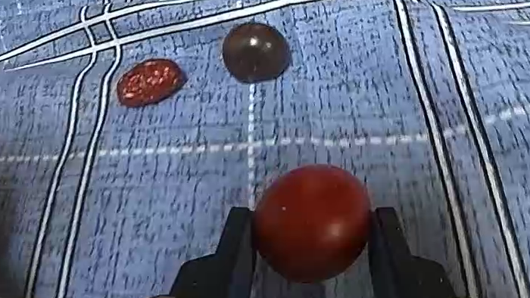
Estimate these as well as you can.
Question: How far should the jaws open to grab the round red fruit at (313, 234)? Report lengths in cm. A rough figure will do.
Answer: Close to 3 cm.

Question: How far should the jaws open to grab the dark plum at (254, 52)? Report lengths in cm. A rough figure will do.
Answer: Close to 3 cm.

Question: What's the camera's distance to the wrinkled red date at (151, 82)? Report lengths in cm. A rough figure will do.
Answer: I'd say 20 cm.

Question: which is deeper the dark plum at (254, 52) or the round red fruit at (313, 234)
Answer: The farther one is the dark plum.

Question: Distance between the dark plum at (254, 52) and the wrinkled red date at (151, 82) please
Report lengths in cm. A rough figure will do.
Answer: approx 5 cm

